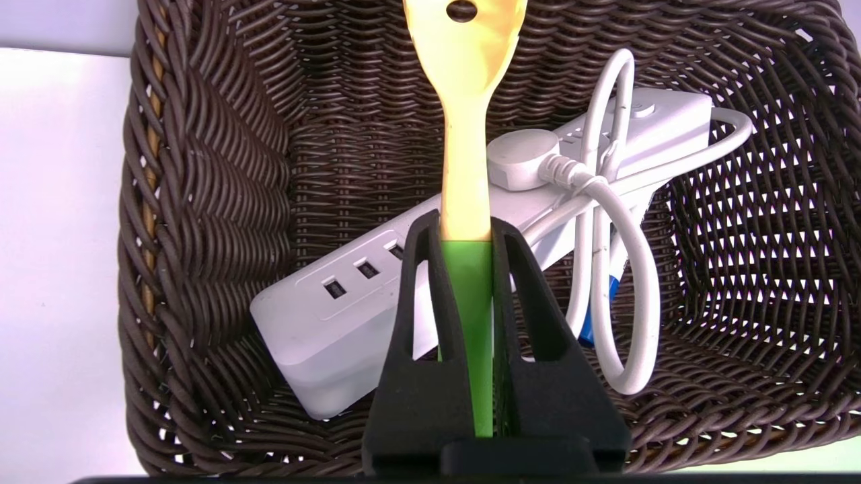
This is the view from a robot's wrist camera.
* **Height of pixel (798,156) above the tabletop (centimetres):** 8
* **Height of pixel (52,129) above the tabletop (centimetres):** 0
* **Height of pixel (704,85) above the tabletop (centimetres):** 6
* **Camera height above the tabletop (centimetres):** 24
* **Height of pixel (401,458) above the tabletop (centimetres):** 17
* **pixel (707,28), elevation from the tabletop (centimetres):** 9
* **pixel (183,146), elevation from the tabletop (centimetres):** 10
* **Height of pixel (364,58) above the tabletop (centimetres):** 5
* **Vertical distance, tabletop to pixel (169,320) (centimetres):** 10
